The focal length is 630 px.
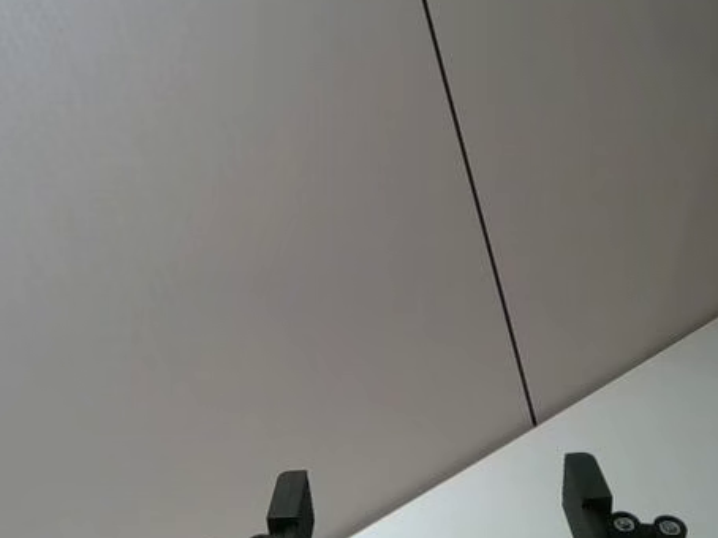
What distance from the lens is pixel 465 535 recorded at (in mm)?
488

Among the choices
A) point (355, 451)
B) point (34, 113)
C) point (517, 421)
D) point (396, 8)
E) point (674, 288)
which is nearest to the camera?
point (34, 113)

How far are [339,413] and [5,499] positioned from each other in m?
0.239

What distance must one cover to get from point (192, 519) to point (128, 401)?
10.8 centimetres

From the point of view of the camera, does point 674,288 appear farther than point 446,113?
Yes

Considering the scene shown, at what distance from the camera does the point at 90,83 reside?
417 millimetres

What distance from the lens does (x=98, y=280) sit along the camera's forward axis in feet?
1.428

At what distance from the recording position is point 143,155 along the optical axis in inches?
17.13

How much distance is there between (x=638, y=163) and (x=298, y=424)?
40.9cm

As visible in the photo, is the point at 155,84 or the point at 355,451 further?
the point at 355,451

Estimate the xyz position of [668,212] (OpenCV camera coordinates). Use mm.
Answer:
(322, -59, 625)

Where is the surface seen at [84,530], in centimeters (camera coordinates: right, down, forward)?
(-19.3, 18.5, 45.2)

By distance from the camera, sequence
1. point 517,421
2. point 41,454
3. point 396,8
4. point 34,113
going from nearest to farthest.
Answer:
point 34,113, point 41,454, point 396,8, point 517,421

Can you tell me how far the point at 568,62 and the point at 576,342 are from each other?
0.267 metres

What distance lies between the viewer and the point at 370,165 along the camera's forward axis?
498 millimetres

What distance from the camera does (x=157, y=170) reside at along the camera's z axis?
0.440 m

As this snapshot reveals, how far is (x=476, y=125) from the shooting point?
52.9cm

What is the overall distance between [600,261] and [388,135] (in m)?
0.257

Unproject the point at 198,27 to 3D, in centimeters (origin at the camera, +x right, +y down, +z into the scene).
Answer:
(-11.0, -16.6, 43.7)

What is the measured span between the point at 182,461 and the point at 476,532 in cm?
23.4

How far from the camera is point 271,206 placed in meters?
0.473

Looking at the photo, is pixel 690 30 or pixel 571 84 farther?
pixel 690 30

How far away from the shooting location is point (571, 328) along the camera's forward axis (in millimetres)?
600
